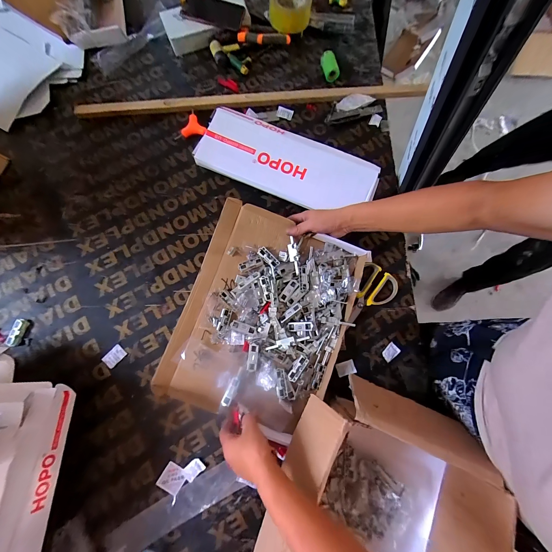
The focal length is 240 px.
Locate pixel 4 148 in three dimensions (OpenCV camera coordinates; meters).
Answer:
(-0.674, -0.316, 0.608)

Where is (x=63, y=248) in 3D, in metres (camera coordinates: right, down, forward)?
(-0.482, -0.061, 0.555)

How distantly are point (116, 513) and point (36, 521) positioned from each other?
0.412ft

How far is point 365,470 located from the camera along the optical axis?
1.452 feet

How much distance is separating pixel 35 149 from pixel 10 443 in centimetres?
65.8

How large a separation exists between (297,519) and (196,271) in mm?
442

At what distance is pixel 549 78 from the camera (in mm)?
1642

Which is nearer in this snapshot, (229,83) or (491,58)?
(491,58)

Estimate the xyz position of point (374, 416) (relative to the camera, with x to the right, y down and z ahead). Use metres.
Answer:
(0.145, 0.207, 0.359)

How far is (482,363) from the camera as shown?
15.18 inches

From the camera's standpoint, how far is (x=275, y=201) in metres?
0.588

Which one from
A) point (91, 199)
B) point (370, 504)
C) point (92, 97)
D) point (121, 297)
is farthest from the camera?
point (92, 97)

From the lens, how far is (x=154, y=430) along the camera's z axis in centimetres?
47.1

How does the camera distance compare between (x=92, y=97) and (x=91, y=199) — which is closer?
(x=91, y=199)

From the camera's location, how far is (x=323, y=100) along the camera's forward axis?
2.091 feet

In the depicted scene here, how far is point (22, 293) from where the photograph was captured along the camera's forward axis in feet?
1.734

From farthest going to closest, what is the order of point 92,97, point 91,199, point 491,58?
point 92,97 → point 91,199 → point 491,58

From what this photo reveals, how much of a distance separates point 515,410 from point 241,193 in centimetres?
58.5

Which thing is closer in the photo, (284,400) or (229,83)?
(284,400)

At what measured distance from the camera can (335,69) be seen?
64.0cm

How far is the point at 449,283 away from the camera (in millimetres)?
1402

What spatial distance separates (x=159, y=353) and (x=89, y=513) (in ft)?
1.009

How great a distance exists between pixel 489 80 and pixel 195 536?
84.9 centimetres
